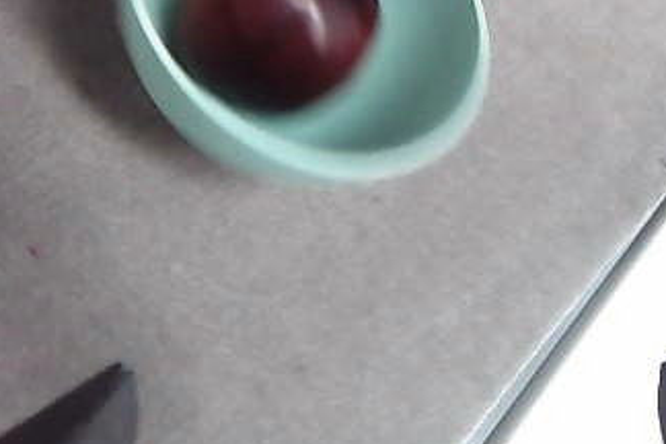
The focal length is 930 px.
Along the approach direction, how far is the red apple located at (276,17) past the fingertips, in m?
0.197

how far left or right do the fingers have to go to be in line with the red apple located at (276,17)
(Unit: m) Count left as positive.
0.041

